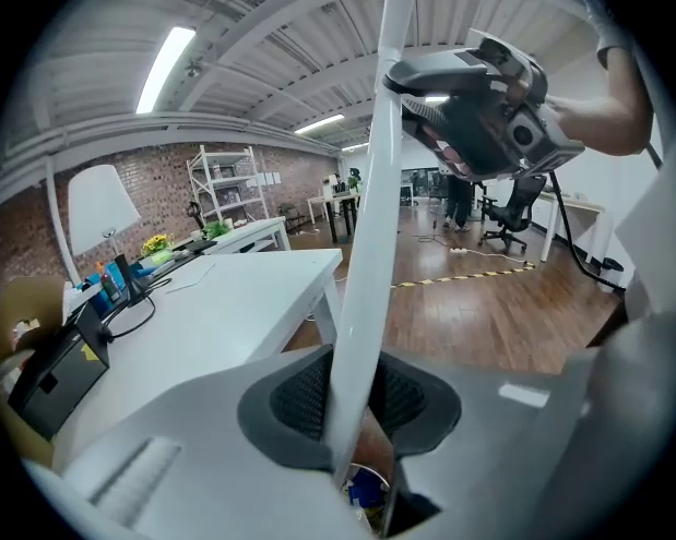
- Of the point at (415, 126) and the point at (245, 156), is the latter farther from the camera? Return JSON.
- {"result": true}
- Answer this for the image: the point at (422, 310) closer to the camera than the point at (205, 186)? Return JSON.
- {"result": true}
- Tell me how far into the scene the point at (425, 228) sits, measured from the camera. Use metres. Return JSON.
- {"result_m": 2.85}
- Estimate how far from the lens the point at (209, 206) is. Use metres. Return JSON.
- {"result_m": 2.47}
